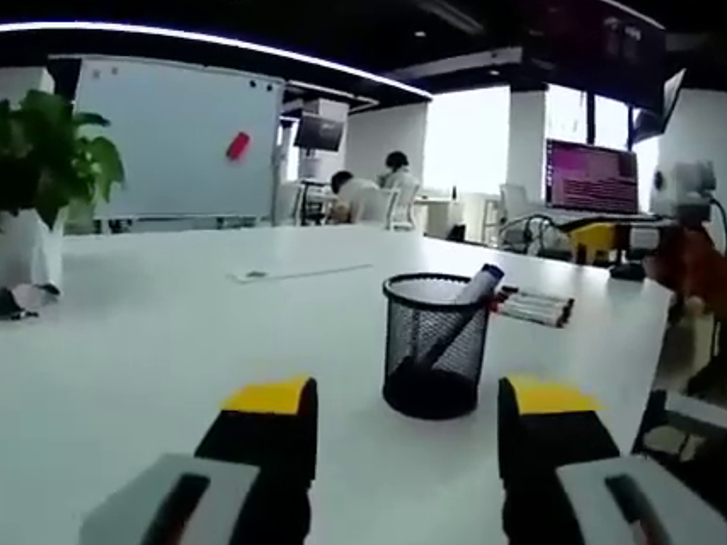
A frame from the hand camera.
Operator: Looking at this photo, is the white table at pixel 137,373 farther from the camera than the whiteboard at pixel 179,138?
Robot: No
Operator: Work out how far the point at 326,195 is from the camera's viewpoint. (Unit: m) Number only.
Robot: 3.760
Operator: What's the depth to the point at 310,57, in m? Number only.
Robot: 4.055
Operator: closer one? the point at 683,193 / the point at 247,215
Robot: point at 683,193
